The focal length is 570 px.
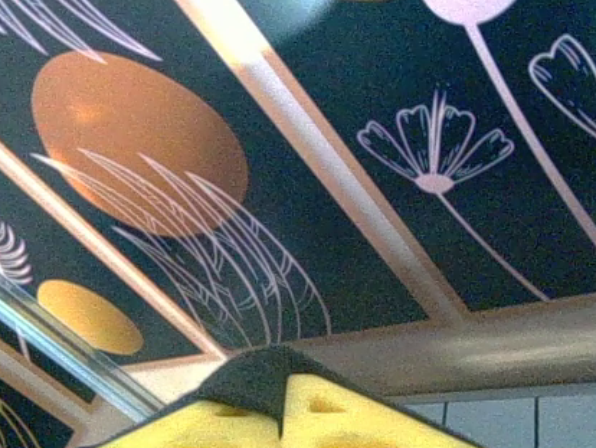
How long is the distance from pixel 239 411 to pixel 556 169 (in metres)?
0.404

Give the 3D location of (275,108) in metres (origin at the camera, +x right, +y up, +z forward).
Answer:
(-0.018, 0.093, 0.457)

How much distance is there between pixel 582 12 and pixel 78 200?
1.703 ft

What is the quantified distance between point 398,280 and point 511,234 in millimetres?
125

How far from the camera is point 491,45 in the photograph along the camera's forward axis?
0.371 metres

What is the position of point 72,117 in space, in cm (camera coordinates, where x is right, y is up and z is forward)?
(-21.7, 10.3, 53.2)

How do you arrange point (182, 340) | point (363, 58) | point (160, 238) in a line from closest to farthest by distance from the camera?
point (363, 58) → point (160, 238) → point (182, 340)

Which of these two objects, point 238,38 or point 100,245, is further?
point 100,245

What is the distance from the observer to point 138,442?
69 mm

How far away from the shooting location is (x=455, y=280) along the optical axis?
1.786 ft

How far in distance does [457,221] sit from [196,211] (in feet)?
0.843

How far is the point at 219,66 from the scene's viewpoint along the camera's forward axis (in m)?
0.442

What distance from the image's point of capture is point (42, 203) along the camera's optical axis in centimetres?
65.5

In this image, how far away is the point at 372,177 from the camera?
0.483 meters

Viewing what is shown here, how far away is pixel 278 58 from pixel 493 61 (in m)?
0.151

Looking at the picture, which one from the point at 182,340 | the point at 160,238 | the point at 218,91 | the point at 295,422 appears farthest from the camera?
the point at 182,340

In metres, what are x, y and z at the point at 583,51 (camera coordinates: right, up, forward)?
(0.178, 0.108, 0.358)

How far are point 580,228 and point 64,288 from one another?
0.653 m

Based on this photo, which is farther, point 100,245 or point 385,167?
point 100,245

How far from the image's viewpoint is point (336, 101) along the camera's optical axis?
437 millimetres

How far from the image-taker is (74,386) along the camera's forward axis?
2.960 ft

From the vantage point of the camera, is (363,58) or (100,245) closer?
(363,58)

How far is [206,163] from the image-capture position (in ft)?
1.728
